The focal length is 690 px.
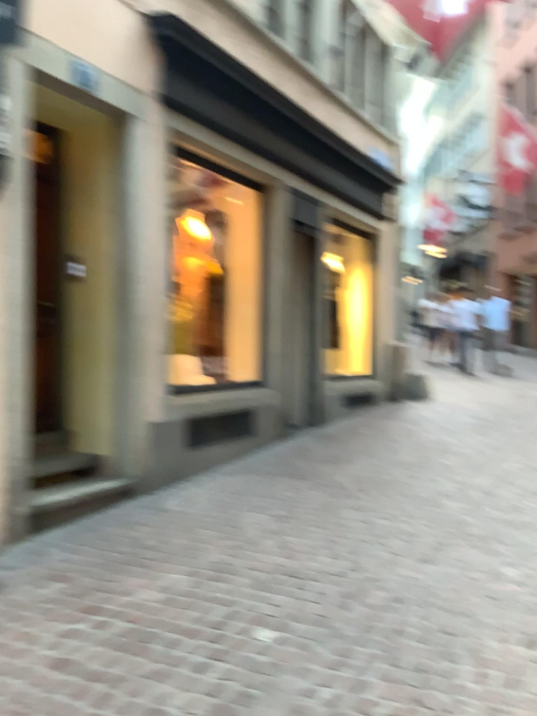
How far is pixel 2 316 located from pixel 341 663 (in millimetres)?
2698

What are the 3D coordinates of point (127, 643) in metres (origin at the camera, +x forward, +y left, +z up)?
(2.66, 0.55, -1.11)

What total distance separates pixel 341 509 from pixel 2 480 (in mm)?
2046

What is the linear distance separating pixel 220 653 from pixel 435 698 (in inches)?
31.5

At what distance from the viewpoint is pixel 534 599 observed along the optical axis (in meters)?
2.94

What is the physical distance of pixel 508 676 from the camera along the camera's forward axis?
2338mm

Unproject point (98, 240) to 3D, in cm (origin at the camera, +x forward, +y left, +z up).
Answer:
(490, 121, 84)

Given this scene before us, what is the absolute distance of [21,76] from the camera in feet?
13.6

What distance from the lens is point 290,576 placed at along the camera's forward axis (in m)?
3.28

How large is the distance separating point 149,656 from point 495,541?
199cm

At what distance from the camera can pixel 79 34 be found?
14.9ft

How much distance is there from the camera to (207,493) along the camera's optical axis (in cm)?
482

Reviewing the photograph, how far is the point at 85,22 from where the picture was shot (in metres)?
4.61

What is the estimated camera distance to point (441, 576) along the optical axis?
3.21m

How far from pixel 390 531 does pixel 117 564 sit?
1.50 metres

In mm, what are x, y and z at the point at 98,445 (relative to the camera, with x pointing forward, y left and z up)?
(4918, 1217, -624)

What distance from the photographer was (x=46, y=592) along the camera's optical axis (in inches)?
125
